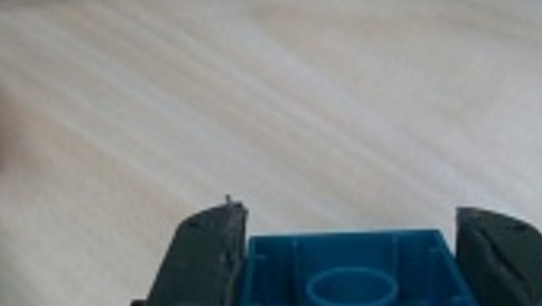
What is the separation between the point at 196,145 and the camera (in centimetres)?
16.3

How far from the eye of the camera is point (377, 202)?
0.489 ft

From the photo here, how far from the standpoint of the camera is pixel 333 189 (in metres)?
0.15

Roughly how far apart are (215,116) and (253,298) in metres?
0.08

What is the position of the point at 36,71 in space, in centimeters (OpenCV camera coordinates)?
(-5.9, -2.0, 18.0)

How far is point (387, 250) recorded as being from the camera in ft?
0.33

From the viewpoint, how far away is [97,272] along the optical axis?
0.487 feet

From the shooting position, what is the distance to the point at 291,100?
166 mm

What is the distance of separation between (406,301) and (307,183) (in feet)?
0.20

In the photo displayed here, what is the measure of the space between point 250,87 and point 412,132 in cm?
4.0

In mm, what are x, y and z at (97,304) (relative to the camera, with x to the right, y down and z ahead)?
(-36, 32, 145)

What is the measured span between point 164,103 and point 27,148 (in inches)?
1.35

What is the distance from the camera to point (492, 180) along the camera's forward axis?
0.15 meters

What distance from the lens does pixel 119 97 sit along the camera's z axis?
0.17 meters

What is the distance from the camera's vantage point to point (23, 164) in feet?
0.54

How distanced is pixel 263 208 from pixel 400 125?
37 millimetres

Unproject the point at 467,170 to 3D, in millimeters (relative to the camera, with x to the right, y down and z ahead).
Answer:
(43, 4, 151)
